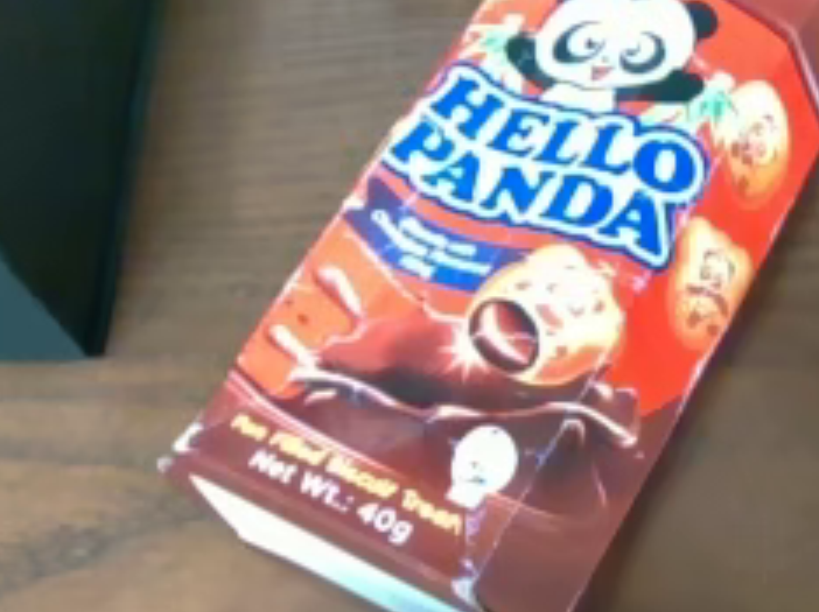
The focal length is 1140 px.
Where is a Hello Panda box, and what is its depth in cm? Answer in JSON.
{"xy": [425, 438], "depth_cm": 17.8}
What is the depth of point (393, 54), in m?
0.262
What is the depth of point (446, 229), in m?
0.194
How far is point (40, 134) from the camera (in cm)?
21.6
